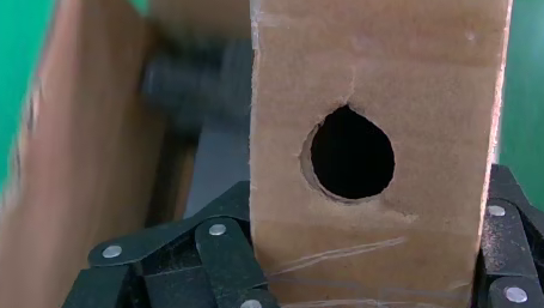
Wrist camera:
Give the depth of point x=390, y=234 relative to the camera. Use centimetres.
About 10.4 centimetres.
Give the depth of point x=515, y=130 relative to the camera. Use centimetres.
About 56.0 centimetres.
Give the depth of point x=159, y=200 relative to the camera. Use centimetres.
About 56.1 centimetres.
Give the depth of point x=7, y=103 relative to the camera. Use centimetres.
About 57.4 centimetres.
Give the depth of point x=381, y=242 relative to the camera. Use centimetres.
About 10.5 centimetres.
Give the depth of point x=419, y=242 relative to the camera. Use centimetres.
About 10.3 centimetres.
